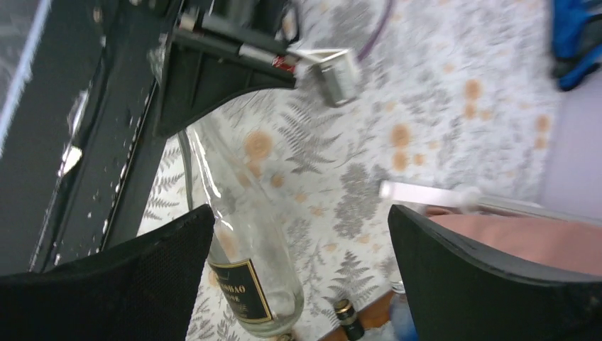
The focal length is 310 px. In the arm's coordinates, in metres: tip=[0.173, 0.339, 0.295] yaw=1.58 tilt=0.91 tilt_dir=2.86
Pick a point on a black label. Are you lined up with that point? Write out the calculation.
Black label: at (237, 276)
Spot straight below the gripper: (232, 184)
Error right in the picture ≈ -0.012 m
Error up in the picture ≈ -0.083 m
Picture right, in the arm's axes = (cos(yaw), sin(yaw)) = (cos(1.58), sin(1.58)) = (-0.009, 1.000)
Picture up, in the arm's axes = (-sin(yaw), cos(yaw)) = (-1.000, -0.009)
Move = error right · picture right + error up · picture up = -0.012 · (-0.009, 1.000) + (-0.083) · (-1.000, -0.009) = (0.083, -0.011) m
Goal = tip + move = (0.173, 0.339) + (0.083, -0.011) = (0.256, 0.328) m
Distance to move = √(0.083² + (-0.011)²) = 0.084 m
Lined up (within 0.02 m)? 0.084 ≥ 0.02, so no
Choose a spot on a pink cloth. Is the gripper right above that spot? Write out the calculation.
Pink cloth: at (559, 244)
Spot straight below the gripper: (232, 184)
Error right in the picture ≈ 0.320 m
Error up in the picture ≈ -0.065 m
Picture right, in the arm's axes = (cos(yaw), sin(yaw)) = (cos(1.58), sin(1.58)) = (-0.009, 1.000)
Picture up, in the arm's axes = (-sin(yaw), cos(yaw)) = (-1.000, -0.009)
Move = error right · picture right + error up · picture up = 0.320 · (-0.009, 1.000) + (-0.065) · (-1.000, -0.009) = (0.062, 0.321) m
Goal = tip + move = (0.173, 0.339) + (0.062, 0.321) = (0.235, 0.660) m
Distance to move = √(0.062² + 0.321²) = 0.327 m
Lined up (within 0.02 m)? 0.327 ≥ 0.02, so no
